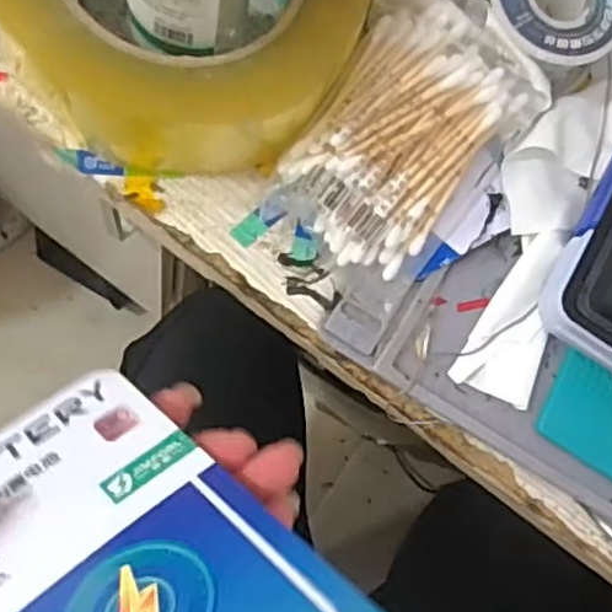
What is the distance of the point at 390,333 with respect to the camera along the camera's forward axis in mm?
282

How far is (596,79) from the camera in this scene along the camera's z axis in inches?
12.24

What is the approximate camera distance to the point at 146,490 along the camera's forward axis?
0.806 feet

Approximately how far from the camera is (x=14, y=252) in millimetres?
991

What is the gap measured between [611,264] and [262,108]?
14.3 centimetres

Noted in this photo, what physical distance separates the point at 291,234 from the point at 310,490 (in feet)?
2.478

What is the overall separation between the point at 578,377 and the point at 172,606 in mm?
170

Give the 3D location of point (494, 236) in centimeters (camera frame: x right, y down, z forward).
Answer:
(7.3, -2.6, 29.0)

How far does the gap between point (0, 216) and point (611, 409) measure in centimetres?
89.7

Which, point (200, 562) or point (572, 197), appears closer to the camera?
point (200, 562)

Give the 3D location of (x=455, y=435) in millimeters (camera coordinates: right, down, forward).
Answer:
(58, 50, 286)

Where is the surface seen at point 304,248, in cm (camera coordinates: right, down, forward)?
(0.0, -2.1, 28.9)

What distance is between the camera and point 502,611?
55.7 centimetres

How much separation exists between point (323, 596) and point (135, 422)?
98mm

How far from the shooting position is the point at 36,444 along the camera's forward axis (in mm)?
271

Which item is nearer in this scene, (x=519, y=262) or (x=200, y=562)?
(x=200, y=562)

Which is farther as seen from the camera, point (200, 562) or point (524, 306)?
point (524, 306)

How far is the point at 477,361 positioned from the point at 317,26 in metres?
0.131

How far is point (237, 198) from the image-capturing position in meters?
0.288

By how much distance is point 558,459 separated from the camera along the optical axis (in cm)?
28.3

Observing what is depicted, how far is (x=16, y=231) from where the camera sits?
3.264 ft
